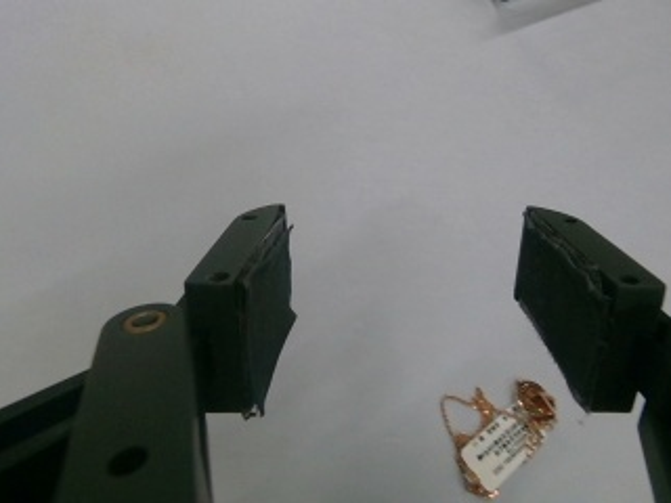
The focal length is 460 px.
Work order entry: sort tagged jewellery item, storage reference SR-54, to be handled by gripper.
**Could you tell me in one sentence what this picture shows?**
Two dark gripper jaws are open above a plain pale surface, with a thin copper-coloured chain and a printed white tag lying near the right jaw.

**What's the camera's distance to the small white tag located at (495,434)? (in cm) Round it.**
14 centimetres from the camera.

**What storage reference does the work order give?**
SR-54

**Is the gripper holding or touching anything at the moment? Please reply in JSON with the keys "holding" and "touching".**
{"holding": null, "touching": null}

